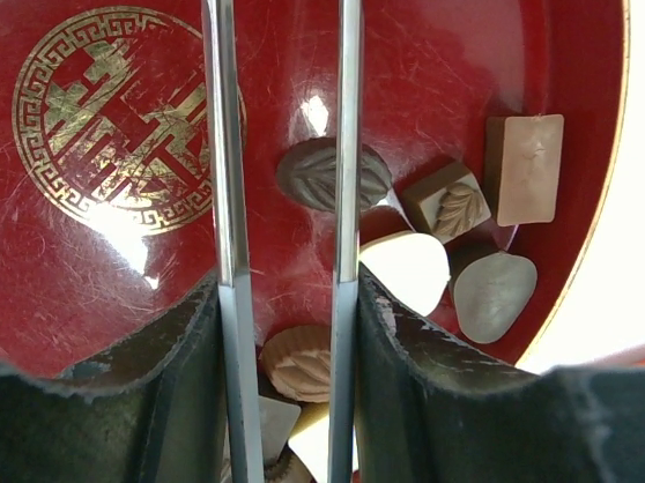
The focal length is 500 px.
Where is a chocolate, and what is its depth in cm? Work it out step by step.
Position in the image: (521, 168)
Edge pixels: (519, 223), (525, 117)
Span in pixels = √((525 - 519)² + (223 - 117)²) = 106 px
Physical span ≈ 3.5 cm
Distance = focal length · physical span / span in pixels = 500 · 3.5 / 106 = 16.5 cm
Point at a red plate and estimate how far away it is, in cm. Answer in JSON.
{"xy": [5, 199], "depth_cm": 15.4}
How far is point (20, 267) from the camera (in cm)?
16.0
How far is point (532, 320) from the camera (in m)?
0.172
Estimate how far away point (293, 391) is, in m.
0.171
